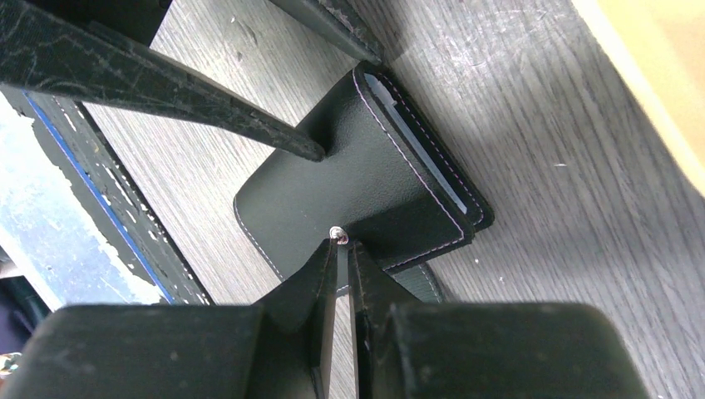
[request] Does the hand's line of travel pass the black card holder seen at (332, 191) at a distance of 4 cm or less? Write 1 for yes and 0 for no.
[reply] 1
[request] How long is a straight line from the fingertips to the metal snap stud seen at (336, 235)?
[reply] approximately 0.5 cm
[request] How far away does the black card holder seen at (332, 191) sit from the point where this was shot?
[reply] approximately 14.1 cm
